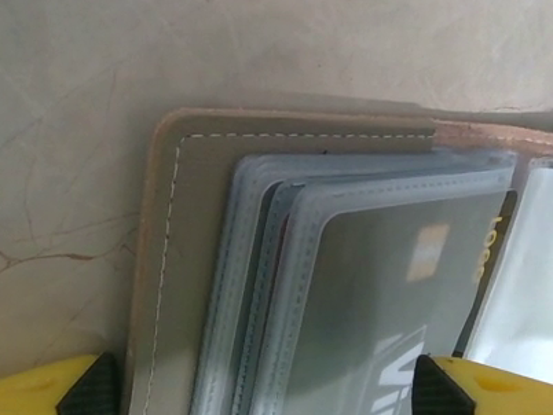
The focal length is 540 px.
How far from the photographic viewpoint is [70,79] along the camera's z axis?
72 millimetres

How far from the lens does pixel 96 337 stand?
0.090 m

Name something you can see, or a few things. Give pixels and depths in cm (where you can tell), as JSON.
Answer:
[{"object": "grey card", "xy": [381, 330], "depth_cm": 10.3}, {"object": "clear sleeves", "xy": [242, 318]}, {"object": "card holder", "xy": [160, 263], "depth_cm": 8.7}]

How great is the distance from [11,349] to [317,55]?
0.223 ft

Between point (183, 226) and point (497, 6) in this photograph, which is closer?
point (183, 226)

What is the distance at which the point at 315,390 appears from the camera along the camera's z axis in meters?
0.098

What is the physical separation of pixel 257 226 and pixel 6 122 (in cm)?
4.0

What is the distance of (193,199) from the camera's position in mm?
85

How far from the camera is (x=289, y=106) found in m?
0.092

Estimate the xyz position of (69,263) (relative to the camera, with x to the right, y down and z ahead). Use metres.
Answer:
(-0.032, 0.009, 0.082)

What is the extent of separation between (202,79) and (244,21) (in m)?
0.011

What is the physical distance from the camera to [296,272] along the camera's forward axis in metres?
0.084

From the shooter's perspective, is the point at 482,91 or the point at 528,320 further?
the point at 528,320

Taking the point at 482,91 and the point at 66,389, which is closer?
the point at 66,389

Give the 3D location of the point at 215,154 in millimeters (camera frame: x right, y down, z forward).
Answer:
(-10, -8, 84)

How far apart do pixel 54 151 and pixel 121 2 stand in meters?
0.023

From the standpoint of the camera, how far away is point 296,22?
0.281 feet

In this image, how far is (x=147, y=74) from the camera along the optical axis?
0.252 feet
